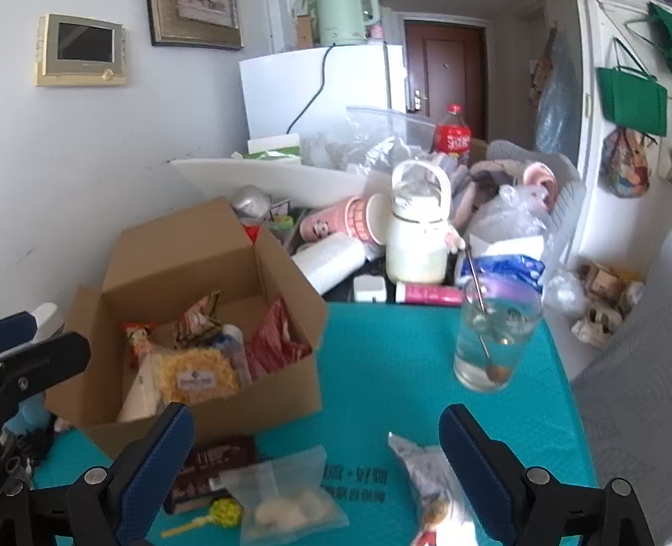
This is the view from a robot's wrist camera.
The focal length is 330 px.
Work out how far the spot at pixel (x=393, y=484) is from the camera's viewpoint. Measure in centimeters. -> Roughly 24.7 cm from the viewpoint.
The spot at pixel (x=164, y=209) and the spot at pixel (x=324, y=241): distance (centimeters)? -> Around 46.6 cm.
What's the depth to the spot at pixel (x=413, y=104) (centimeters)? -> Estimated at 345.9 cm.
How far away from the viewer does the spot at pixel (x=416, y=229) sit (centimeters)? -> The camera is 45.3 cm from the spot at pixel (x=416, y=229).
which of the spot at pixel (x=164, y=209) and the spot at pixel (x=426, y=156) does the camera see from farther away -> The spot at pixel (x=164, y=209) is further.
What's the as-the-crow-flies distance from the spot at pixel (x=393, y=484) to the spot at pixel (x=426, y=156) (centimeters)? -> approx 55.1 cm
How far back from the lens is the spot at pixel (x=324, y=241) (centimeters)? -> 54.7 cm.
